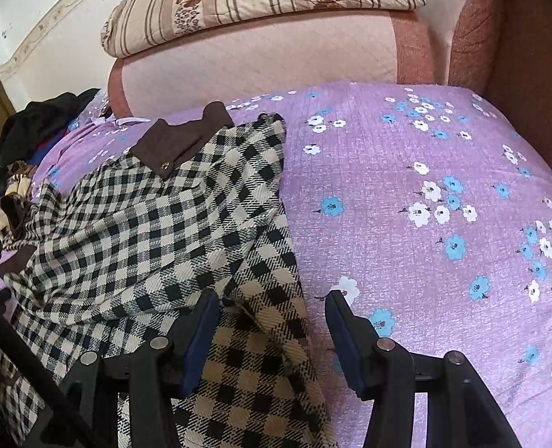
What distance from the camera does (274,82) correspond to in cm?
45.1

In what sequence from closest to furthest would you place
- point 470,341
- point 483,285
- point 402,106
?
point 470,341 → point 483,285 → point 402,106

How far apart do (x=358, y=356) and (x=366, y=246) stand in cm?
13.7

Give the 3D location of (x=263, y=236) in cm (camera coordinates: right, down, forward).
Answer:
(-1.0, 1.0, 20.2)

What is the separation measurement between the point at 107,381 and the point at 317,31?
54.6cm

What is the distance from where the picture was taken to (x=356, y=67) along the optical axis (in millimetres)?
410

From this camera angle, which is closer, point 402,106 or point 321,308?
point 321,308

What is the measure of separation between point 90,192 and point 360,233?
39.6 cm

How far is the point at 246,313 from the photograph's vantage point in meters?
0.17

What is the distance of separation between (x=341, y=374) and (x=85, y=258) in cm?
29.9

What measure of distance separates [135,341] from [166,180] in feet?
0.67

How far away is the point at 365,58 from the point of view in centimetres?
39.4

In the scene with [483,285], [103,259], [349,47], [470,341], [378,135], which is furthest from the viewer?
[349,47]

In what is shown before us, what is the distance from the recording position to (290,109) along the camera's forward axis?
37.2cm

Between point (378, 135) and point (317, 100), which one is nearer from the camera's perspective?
point (378, 135)

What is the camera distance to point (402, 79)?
411mm

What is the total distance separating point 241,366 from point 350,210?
16.2 centimetres

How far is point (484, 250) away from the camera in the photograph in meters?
0.17

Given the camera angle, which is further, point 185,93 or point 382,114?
point 185,93

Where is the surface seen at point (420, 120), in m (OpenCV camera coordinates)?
(0.210, -0.152, 0.300)

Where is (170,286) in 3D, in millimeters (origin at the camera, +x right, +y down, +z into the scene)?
(-84, 50, 183)

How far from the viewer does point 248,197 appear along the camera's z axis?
22.8cm

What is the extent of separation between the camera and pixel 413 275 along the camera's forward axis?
0.568 feet
